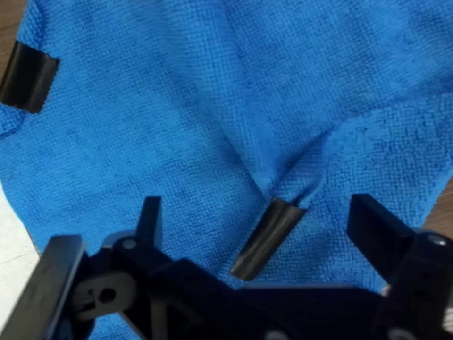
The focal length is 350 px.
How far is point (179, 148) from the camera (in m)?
0.182
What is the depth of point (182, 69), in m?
0.168
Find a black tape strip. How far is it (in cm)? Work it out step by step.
Location: (267, 240)
Edges: (237, 278), (291, 202)
Apparent size = √((291 − 237)² + (278 − 202)²) = 93 px
Real size ≈ 5.1 cm
Depth = focal length × real size / apparent size = 350 × 5.1 / 93 = 19.2 cm
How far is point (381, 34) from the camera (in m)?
0.158
